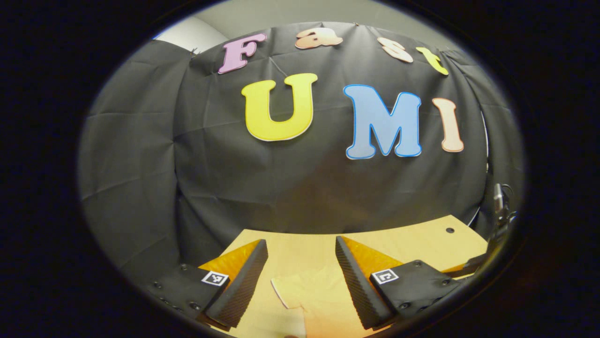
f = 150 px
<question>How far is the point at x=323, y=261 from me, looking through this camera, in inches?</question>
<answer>~17.5 inches.</answer>
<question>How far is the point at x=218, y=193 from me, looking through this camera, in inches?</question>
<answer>~27.1 inches.</answer>
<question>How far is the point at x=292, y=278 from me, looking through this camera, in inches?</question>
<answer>~14.3 inches.</answer>
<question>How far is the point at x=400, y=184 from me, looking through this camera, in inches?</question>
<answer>~21.7 inches.</answer>
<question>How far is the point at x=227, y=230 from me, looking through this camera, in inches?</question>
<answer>~28.5 inches.</answer>
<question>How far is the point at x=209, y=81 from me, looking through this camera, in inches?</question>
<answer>~23.3 inches.</answer>
